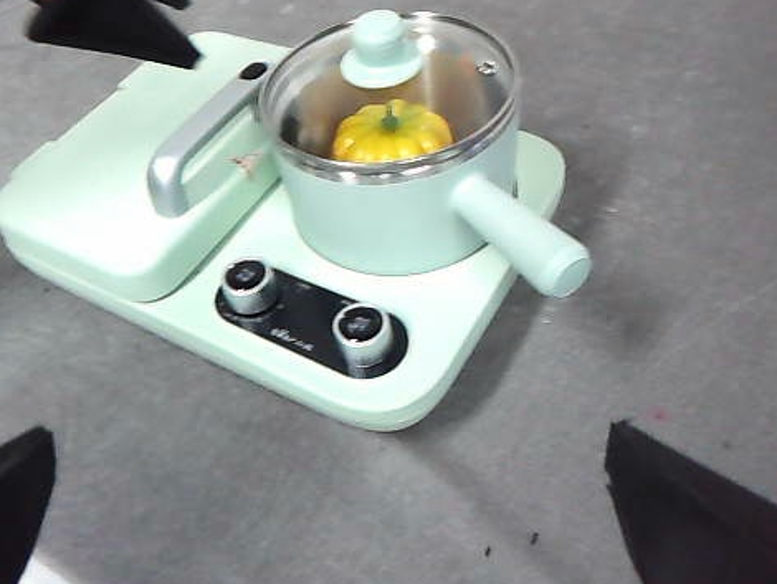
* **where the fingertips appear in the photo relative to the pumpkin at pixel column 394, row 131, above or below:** below
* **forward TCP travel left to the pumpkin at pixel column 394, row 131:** 38.6 cm
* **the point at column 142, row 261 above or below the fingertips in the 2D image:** above
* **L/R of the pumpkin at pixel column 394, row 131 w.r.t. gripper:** right
